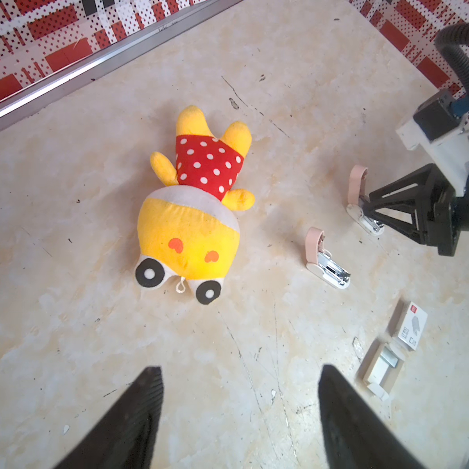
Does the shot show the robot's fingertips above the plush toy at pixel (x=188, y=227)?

no

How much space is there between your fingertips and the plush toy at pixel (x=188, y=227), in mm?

191

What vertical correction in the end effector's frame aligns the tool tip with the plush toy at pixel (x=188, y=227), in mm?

down: 29

